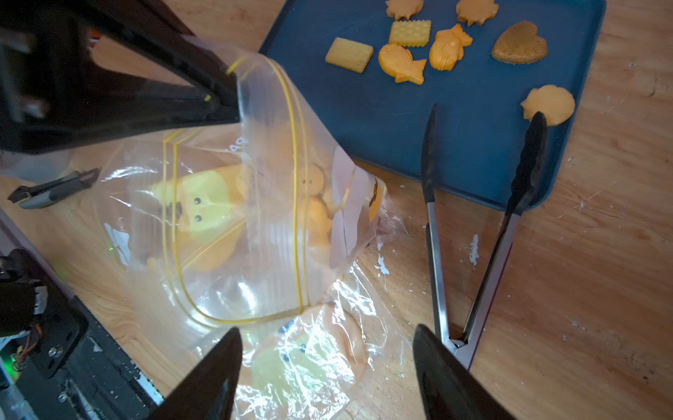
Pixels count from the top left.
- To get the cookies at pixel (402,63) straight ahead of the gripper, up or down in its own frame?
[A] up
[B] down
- [A] up
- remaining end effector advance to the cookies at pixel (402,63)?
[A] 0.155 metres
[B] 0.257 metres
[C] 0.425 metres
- [B] 0.257 metres
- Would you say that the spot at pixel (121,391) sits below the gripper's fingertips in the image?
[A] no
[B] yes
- [B] yes
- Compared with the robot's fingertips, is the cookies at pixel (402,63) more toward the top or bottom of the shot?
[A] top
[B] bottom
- [A] top
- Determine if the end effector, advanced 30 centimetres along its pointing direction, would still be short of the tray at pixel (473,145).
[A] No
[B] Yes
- [A] No
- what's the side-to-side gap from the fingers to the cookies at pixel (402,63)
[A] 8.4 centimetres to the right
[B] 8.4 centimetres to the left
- [A] 8.4 centimetres to the right
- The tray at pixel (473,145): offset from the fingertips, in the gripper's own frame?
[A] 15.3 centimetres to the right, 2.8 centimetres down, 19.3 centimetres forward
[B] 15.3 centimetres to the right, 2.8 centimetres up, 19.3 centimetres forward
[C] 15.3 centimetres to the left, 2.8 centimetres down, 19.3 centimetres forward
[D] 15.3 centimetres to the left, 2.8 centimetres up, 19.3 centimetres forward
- [B] 15.3 centimetres to the right, 2.8 centimetres up, 19.3 centimetres forward
